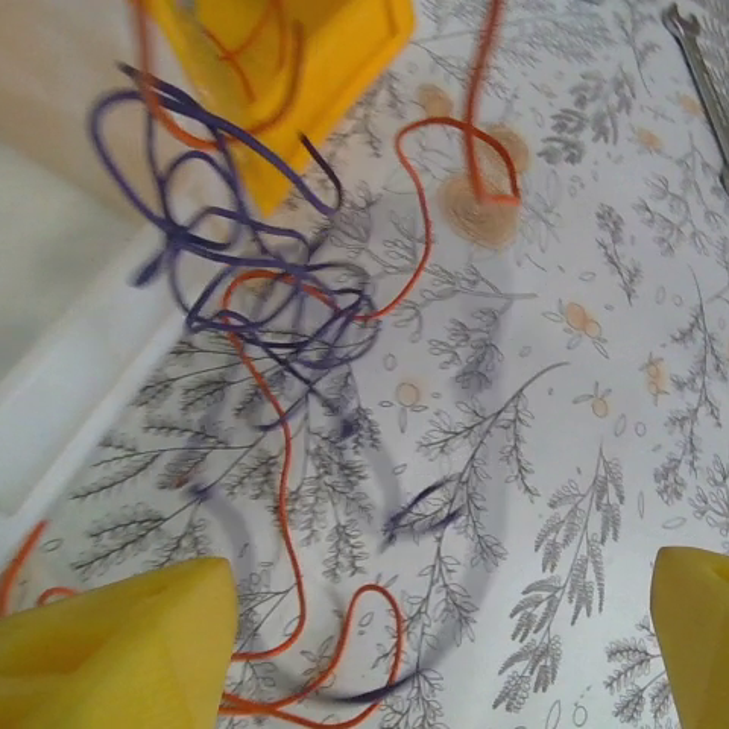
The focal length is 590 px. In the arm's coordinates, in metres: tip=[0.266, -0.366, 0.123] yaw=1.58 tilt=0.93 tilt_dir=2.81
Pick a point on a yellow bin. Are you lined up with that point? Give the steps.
Yellow bin: at (353, 37)
Spot straight below the gripper: (303, 600)
Offset right in the image ≈ -0.006 m, after correcting for the viewing angle (in raw pixels, the point is right of the landing spot)
Offset up in the image ≈ 0.187 m
Image right, in the arm's axes = (cos(yaw), sin(yaw)) = (cos(1.58), sin(1.58)) = (-0.009, 1.000)
Image up, in the arm's axes = (-sin(yaw), cos(yaw)) = (-1.000, -0.009)
Move = offset right × image right + offset up × image up = -0.006 × (-0.009, 1.000) + 0.187 × (-1.000, -0.009) = (-0.187, -0.008) m
New position = tip + move = (0.266, -0.366) + (-0.187, -0.008) = (0.079, -0.374) m
Distance to move = √((-0.187)² + (-0.008)²) = 0.187 m
Lined up (within 0.02 m)? 0.187 ≥ 0.02, so no
